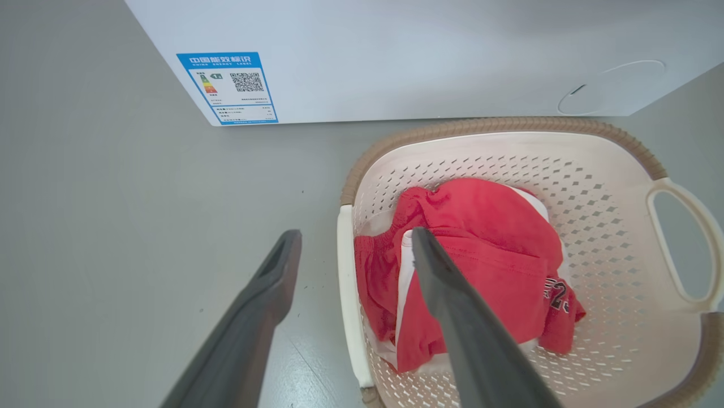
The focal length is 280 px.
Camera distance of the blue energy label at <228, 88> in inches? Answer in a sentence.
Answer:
Measured from the camera, the blue energy label at <228, 88> is 10.2 inches away.
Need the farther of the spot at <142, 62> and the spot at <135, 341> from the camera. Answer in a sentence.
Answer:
Between the spot at <142, 62> and the spot at <135, 341>, the more distant from the lens is the spot at <142, 62>.
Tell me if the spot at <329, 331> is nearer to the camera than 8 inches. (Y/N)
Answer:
N
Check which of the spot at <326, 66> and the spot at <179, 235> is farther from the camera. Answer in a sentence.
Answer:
In this photo, of the spot at <326, 66> and the spot at <179, 235>, the more distant one is the spot at <179, 235>.
